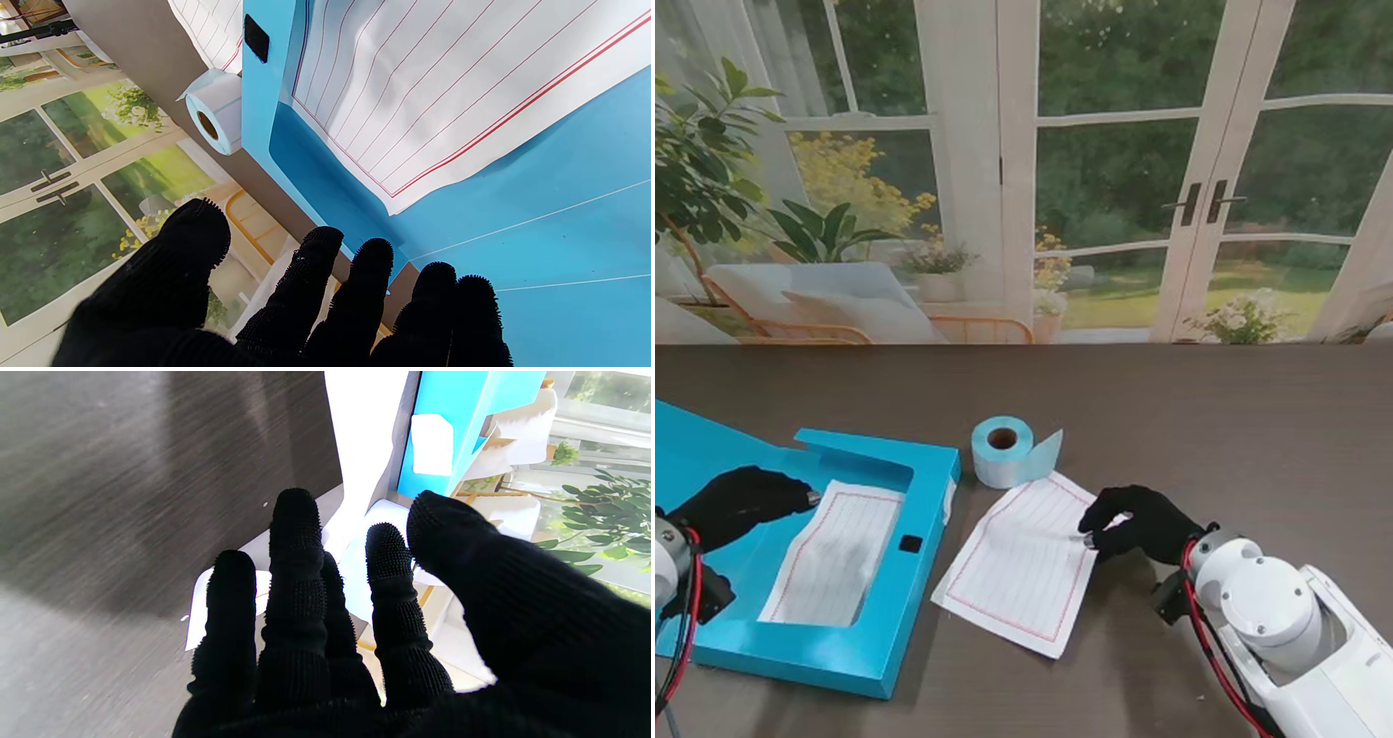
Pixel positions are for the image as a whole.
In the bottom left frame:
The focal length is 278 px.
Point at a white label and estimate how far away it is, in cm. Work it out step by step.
Location: (431, 444)
Opposite edges: (431, 414), (431, 474)
Size in the image = 474 - 414 = 60 px
True size ≈ 6.0 cm
Distance = focal length × true size / size in the image = 278 × 6.0 / 60 = 27.8 cm
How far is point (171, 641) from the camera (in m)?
0.133
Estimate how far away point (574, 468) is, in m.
0.652
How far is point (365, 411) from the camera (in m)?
0.203
